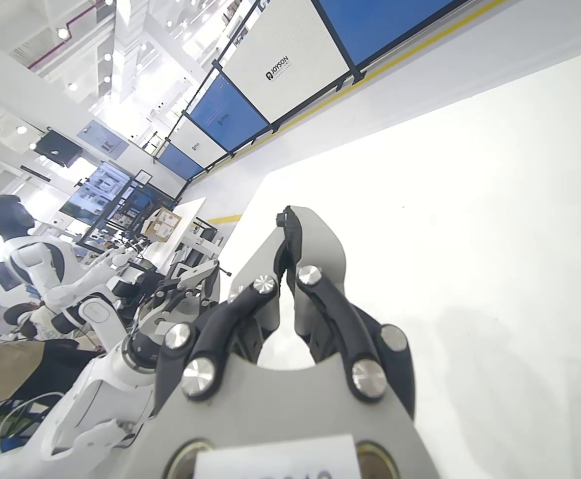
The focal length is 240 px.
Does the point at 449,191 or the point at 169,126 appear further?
the point at 169,126

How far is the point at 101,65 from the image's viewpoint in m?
4.577

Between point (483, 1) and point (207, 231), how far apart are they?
2.908m

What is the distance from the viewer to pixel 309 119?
2.351m

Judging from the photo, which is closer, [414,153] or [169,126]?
[414,153]

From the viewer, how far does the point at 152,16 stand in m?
4.132

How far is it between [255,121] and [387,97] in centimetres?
193.9

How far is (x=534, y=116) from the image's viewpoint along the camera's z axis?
0.909 ft

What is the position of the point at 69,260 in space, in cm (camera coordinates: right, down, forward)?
(-131.6, 12.2, 132.4)

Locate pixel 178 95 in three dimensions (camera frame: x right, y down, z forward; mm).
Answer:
(-2639, -3441, 5046)

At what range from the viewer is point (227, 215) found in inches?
105.91

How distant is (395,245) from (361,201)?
121 mm

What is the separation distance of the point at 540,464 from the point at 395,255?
21.3cm

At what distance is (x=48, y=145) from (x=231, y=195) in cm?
381.2

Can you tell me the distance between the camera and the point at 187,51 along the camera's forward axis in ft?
15.450

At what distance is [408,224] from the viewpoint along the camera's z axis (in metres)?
0.330

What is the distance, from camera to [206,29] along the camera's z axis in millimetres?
4688

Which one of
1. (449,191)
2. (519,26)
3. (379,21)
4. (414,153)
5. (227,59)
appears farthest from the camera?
(227,59)

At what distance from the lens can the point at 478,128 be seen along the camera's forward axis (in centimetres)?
32.3

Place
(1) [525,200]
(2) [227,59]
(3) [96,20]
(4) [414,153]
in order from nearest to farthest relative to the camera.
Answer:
1. (1) [525,200]
2. (4) [414,153]
3. (2) [227,59]
4. (3) [96,20]

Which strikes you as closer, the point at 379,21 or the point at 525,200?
the point at 525,200

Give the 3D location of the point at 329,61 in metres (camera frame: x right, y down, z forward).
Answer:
(0.390, -1.742, 2.041)

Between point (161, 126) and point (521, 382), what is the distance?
6551 millimetres
